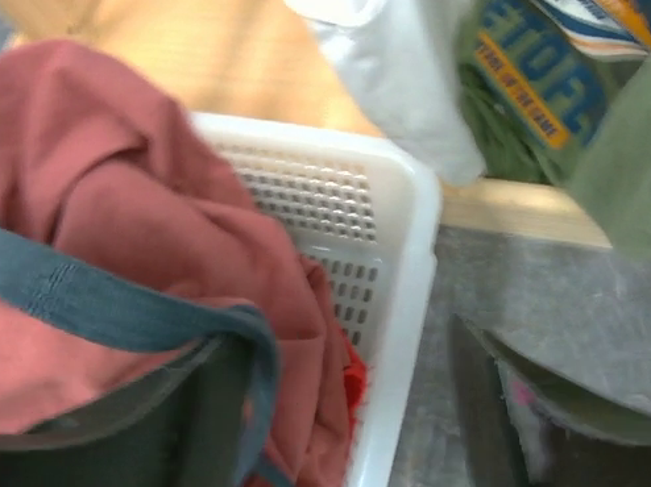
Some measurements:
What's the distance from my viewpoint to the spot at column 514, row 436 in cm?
approximately 8.3 cm
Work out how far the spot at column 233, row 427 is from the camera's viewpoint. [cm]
approximately 11.9 cm
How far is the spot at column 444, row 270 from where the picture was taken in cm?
approximately 36.5 cm
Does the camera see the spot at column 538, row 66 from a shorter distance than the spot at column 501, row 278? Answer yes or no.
yes
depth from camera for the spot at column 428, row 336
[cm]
approximately 35.1 cm
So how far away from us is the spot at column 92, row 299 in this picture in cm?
approximately 14.7 cm
